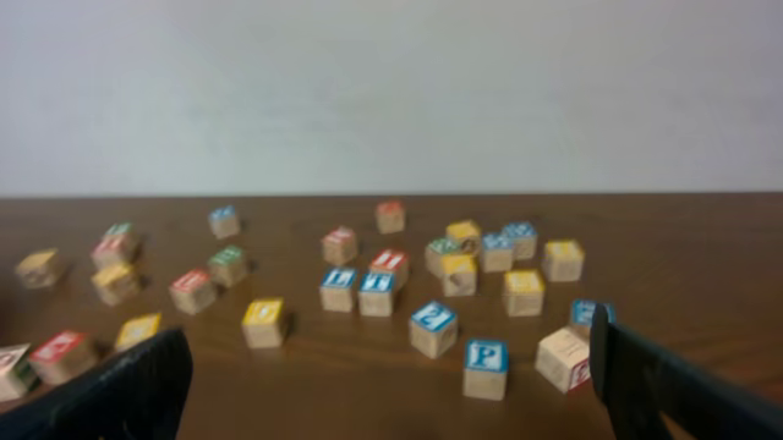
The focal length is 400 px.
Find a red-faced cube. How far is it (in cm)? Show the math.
Position in the image: (389, 263)
Endpoints: (378, 255), (408, 278)
Apparent size = sqrt((408 - 378)^2 + (278 - 255)^2) = 38 px
Actual size ≈ 4.1 cm
Depth = focal length * actual size / apparent size = 400 * 4.1 / 38 = 43.2 cm
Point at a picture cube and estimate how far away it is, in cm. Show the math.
Position in the image: (564, 350)
Endpoints: (547, 379), (582, 340)
Apparent size = sqrt((582 - 547)^2 + (379 - 340)^2) = 52 px
Actual size ≈ 4.0 cm
Depth = focal length * actual size / apparent size = 400 * 4.0 / 52 = 30.8 cm
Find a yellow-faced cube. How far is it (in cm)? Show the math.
Position in the image: (523, 292)
Endpoints: (523, 270), (523, 315)
Apparent size = 315 - 270 = 45 px
Actual size ≈ 4.2 cm
Depth = focal length * actual size / apparent size = 400 * 4.2 / 45 = 37.3 cm
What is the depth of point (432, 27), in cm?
52.4
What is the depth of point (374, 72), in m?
0.561
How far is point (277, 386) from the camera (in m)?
0.326
